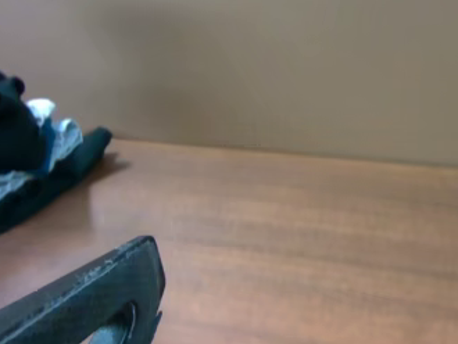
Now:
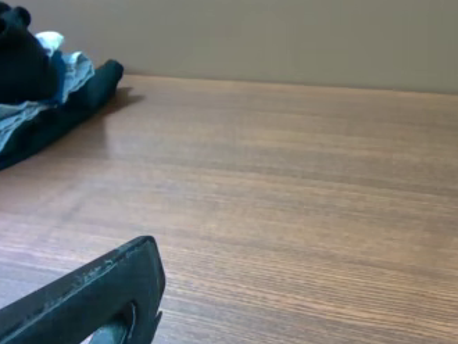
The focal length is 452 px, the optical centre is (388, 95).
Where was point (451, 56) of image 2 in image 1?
[435, 130]
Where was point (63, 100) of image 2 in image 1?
[49, 169]
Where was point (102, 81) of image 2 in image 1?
[89, 148]
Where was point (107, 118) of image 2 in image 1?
[92, 186]
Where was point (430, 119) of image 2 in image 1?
[414, 194]
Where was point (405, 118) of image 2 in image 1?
[390, 192]
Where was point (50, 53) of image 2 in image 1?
[41, 122]
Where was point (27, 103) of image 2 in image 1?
[13, 173]
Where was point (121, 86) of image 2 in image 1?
[108, 152]
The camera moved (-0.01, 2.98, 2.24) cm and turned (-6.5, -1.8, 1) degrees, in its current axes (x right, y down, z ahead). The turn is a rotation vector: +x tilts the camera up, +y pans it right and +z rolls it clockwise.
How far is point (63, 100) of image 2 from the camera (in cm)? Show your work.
Same point in image 1: (49, 169)
Lens distortion: too large to triangulate
Depth by eye: about 55.1 cm
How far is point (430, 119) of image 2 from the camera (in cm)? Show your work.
Same point in image 1: (414, 194)
Lens distortion: small
Without the rotation = (414, 194) rotated by (6.5, 1.8, -1) degrees = (429, 141)
Shift in y = 141 - 119 = 22 px
Pixels from centre = 141 - 95 = 46 px
Depth = (focal length * move down - pixels from centre * move ahead) / shift = (452 * 2.98 - 46 * 2.24) / 22 = (1346.96 - 103.04) / 22 = 1243.92 / 22 = 56.5 cm
